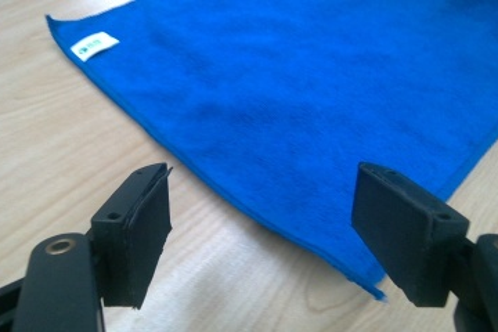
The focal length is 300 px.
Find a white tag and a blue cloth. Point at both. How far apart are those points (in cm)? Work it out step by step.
White tag: pixel (98, 42), depth ~ 24.5 cm
Blue cloth: pixel (284, 89), depth ~ 21.0 cm
Gap in the image plane ~ 15.4 cm
Depth gap = 24.5 - 21.0 = 3.5 cm
Distance = sqrt(gap in the image plane**2 + depth gap**2) = sqrt(15.4**2 + 3.5**2) = 15.8 cm
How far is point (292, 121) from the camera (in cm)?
19.3
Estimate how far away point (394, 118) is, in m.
0.193
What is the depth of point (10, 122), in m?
0.203
